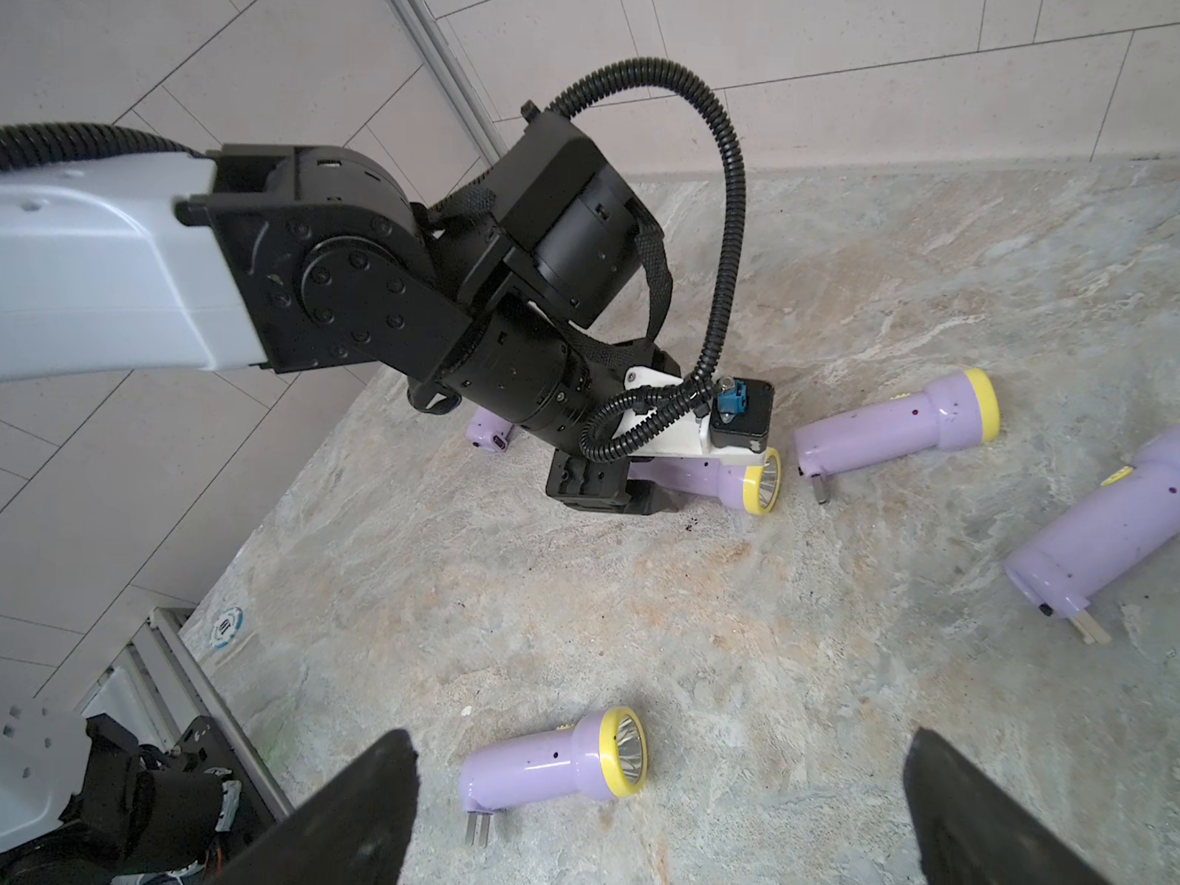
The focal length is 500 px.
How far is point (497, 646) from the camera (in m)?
0.406
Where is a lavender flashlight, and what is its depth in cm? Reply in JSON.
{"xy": [593, 760], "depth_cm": 29.3}
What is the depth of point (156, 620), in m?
0.595
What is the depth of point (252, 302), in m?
0.177
